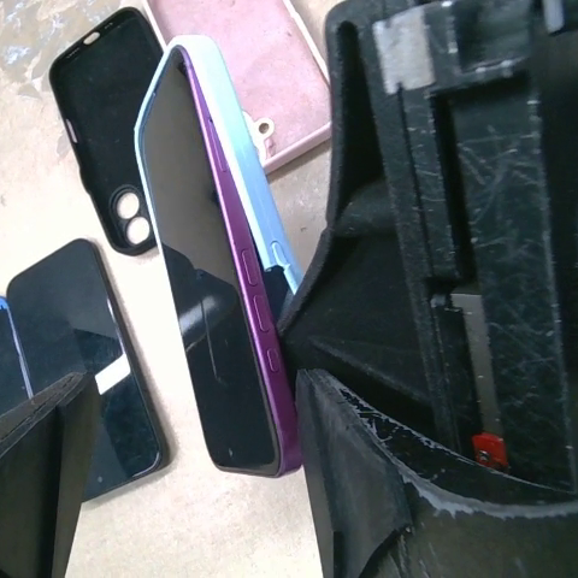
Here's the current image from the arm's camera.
Within 2 centimetres, is the end effector aimed at the light blue phone case at <257, 193>? Reply YES or NO.
=> NO
What is the remaining forward travel for the fingers to reach the light blue phone case at <257, 193>? No need to be exact. Say it as you would aloud.
=> Five centimetres
